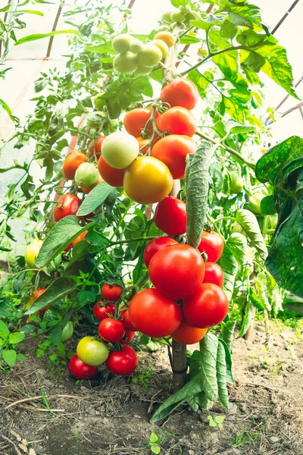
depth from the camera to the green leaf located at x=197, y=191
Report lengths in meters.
The depth is 0.694 meters.
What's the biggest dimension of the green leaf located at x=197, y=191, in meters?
Estimated 0.157 meters.
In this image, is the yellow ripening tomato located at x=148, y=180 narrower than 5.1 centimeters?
no
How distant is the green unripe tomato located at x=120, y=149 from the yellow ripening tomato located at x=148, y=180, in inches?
About 2.5 inches, straight-line.
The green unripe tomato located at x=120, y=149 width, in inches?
Something like 2.2 inches.
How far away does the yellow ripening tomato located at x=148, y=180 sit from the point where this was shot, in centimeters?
71.4 centimeters from the camera.
